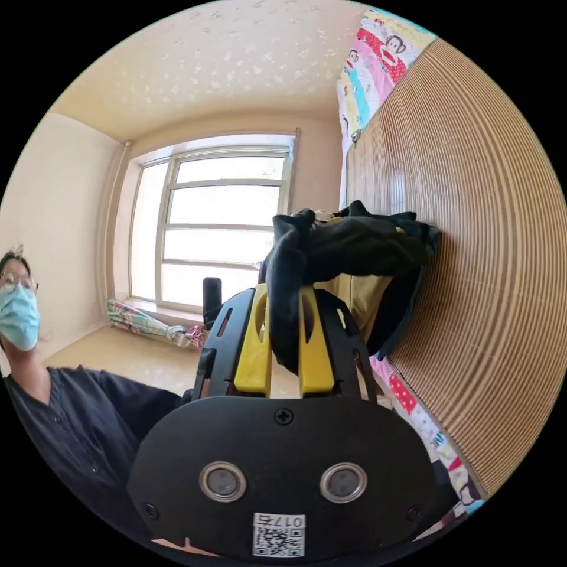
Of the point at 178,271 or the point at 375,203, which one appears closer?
the point at 375,203

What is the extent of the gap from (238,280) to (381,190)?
131.3cm

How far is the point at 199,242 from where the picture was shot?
141.1 cm

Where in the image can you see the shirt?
(348, 245)

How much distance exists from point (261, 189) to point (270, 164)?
0.275m

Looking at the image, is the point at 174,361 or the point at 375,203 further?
the point at 174,361

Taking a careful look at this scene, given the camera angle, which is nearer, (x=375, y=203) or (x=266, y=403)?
(x=266, y=403)

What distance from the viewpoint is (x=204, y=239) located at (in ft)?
4.607

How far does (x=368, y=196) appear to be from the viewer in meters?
0.526

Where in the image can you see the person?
(65, 401)

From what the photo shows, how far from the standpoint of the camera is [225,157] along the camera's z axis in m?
1.236

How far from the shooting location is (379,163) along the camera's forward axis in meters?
0.420

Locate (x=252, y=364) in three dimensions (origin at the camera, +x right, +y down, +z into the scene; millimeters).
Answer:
(-14, 33, 67)

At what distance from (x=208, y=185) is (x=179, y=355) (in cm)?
158.9

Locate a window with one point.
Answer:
(212, 218)

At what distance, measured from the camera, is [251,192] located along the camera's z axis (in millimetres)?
1317

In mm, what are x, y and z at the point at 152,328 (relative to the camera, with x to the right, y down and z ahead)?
(-1220, 373, 1224)

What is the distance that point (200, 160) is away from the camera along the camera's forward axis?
123.4 centimetres

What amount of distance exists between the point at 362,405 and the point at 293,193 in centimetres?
135.5

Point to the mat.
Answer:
(484, 236)

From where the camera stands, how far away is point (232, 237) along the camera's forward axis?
4.588ft
